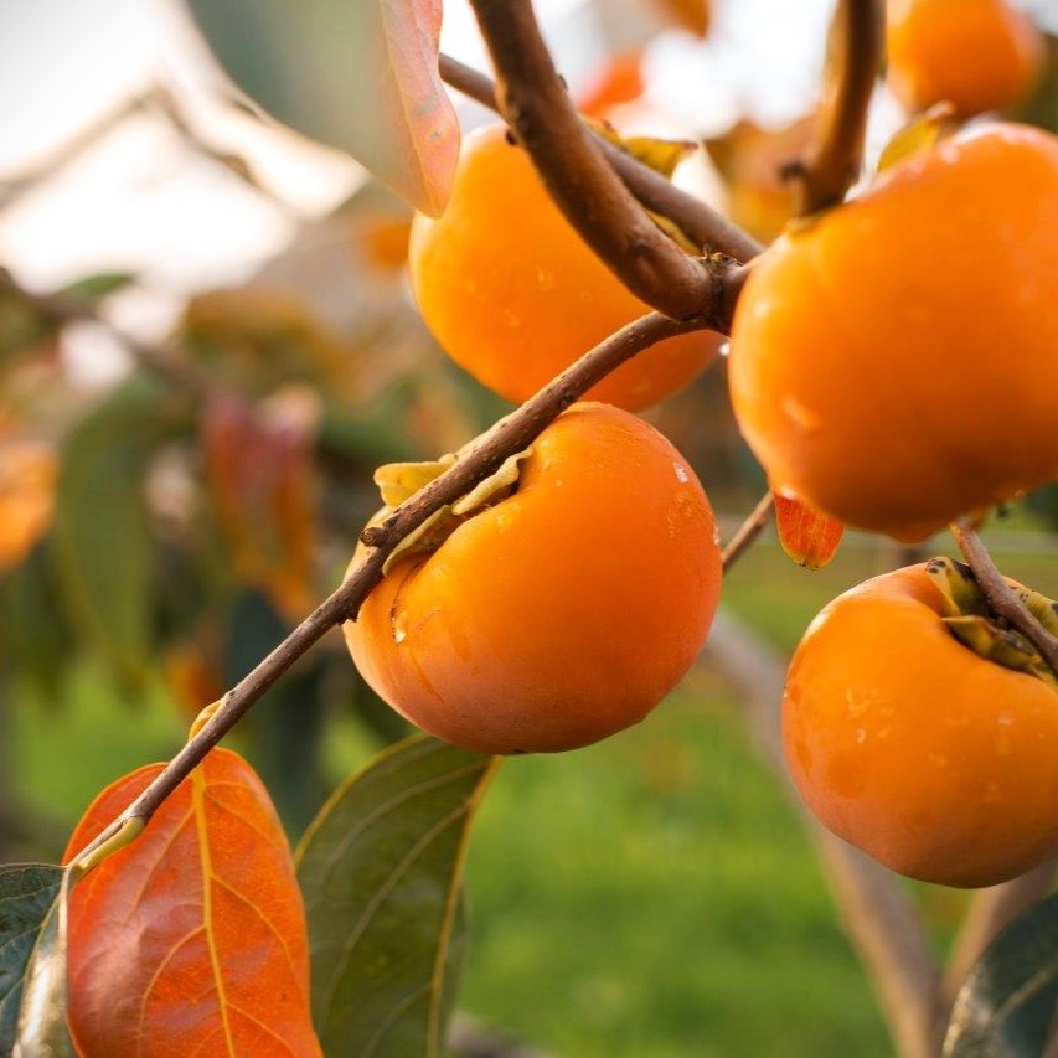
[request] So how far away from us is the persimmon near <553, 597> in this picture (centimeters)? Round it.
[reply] 39 centimeters, roughly.
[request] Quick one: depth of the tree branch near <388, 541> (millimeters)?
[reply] The depth is 410 millimeters.
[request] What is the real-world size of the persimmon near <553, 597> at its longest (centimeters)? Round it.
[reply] Roughly 7 centimeters at its longest.
